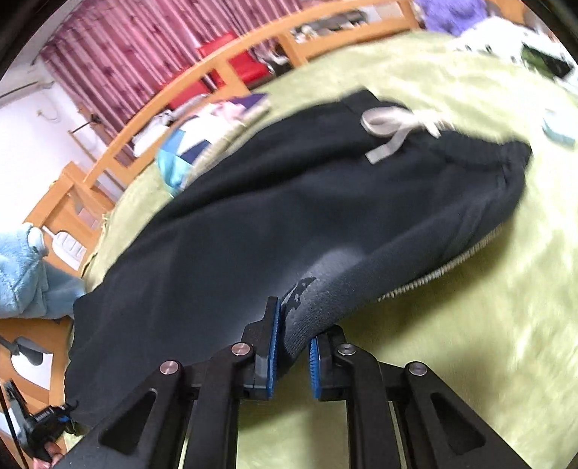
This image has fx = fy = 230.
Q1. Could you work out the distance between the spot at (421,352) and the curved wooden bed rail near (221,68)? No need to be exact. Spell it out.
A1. ninety-nine centimetres

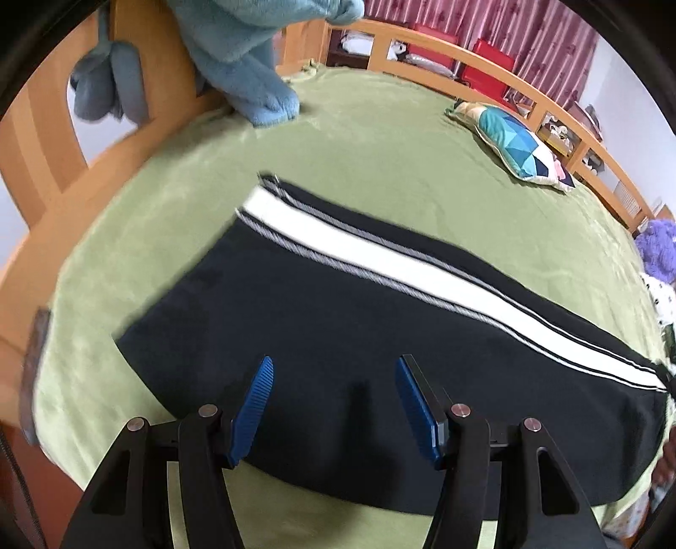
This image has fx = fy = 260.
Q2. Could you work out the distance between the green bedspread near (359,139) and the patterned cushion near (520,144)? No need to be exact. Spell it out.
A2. forty-one centimetres

